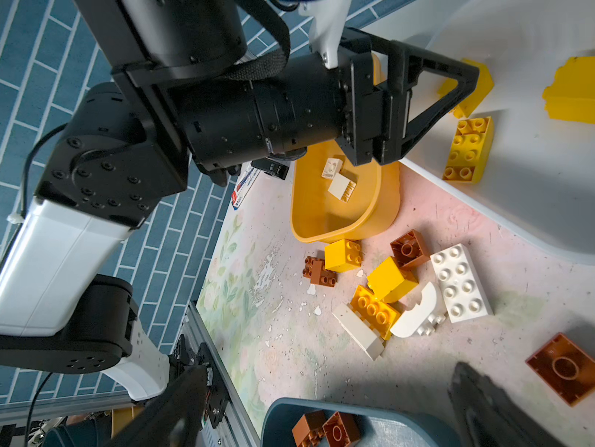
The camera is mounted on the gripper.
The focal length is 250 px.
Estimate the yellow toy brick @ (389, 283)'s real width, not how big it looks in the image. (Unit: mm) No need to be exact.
41
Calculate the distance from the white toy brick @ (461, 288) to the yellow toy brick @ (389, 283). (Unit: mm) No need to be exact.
69
